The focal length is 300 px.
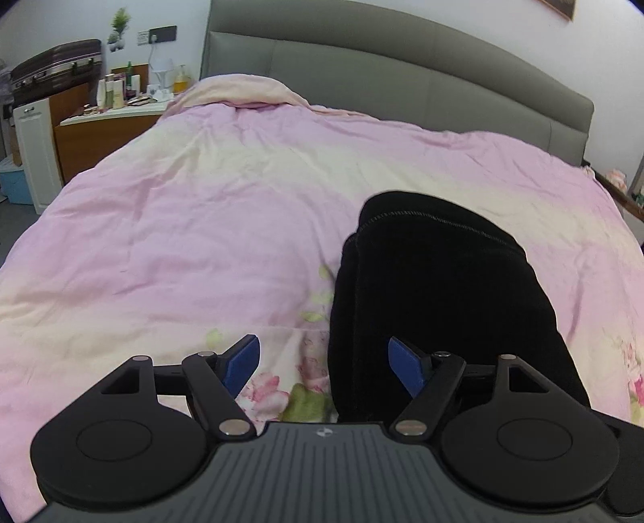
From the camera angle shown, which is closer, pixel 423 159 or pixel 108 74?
pixel 423 159

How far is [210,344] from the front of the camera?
251 mm

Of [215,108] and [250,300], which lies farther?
[215,108]

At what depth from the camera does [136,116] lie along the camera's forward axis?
36.40 inches

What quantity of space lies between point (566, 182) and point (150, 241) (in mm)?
1180

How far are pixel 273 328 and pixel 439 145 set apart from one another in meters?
0.782

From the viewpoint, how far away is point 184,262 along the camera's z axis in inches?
12.54

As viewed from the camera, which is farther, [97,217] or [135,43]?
[135,43]

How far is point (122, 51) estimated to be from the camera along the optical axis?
1004 millimetres

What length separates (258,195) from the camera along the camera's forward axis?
0.444 m

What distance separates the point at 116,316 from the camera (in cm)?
24.3

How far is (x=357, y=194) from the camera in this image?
48.9 cm

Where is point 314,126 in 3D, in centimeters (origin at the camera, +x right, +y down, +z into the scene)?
(-2.0, -36.2, 71.4)

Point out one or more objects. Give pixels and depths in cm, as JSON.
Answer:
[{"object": "pink duvet", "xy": [201, 225], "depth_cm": 36.9}]

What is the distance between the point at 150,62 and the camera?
1.070m

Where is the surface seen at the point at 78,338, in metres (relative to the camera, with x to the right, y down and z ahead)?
(-0.232, 0.068, 0.209)

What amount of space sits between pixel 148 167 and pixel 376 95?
2.965 ft

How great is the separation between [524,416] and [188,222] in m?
0.402
